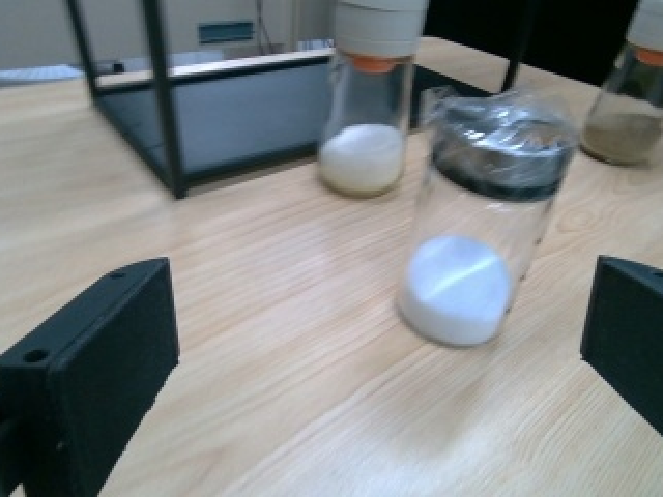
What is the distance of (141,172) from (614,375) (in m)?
0.330

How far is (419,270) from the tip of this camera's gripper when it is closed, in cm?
10.2

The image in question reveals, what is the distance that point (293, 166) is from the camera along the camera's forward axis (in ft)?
1.203

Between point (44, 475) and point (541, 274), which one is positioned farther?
point (541, 274)

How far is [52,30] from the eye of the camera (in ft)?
4.331

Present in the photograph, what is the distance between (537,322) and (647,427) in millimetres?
68

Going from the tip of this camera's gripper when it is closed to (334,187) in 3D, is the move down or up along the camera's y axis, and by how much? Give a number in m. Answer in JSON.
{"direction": "up", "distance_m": 0.052}

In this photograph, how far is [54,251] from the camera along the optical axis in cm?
25.9

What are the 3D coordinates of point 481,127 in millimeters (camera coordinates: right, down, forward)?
(58, -47, 175)

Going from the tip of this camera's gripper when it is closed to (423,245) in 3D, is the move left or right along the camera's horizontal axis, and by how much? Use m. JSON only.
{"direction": "right", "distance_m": 0.033}

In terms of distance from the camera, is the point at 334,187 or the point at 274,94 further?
the point at 274,94

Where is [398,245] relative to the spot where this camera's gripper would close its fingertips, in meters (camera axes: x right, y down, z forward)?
(0.035, -0.010, 0.179)

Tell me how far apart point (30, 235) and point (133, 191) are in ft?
0.234

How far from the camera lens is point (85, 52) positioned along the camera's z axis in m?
0.398

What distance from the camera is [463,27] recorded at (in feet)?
3.441

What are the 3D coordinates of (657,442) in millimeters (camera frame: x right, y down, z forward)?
(141, 83, 193)

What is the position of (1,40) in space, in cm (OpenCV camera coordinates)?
(-93.5, -59.0, 126.0)

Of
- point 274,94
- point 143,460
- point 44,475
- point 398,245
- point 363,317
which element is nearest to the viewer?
point 44,475

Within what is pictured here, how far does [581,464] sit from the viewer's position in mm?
182

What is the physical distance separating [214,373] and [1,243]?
16.3 cm

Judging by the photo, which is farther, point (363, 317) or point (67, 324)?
point (363, 317)

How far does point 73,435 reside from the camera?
0.061 meters

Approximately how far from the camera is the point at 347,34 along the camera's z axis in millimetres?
264

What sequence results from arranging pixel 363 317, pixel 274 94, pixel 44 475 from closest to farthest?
1. pixel 44 475
2. pixel 363 317
3. pixel 274 94

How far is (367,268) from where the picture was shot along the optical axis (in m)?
0.272

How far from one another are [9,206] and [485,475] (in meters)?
0.317

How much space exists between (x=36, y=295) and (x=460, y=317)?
215mm
